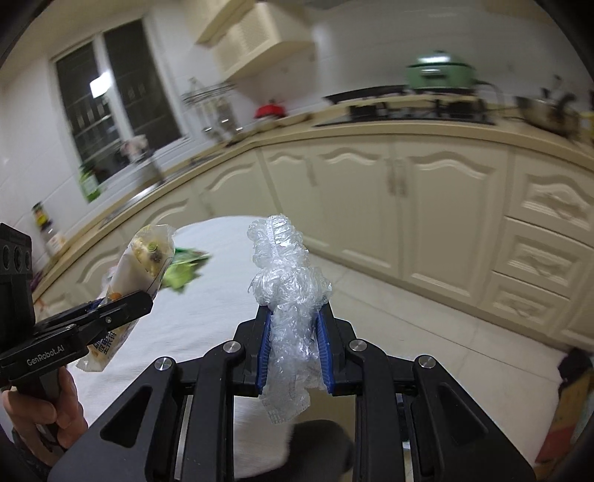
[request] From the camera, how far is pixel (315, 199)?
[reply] 44.8in
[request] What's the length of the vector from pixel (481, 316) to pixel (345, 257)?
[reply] 31.6in
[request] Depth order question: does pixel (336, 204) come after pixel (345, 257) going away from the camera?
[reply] No
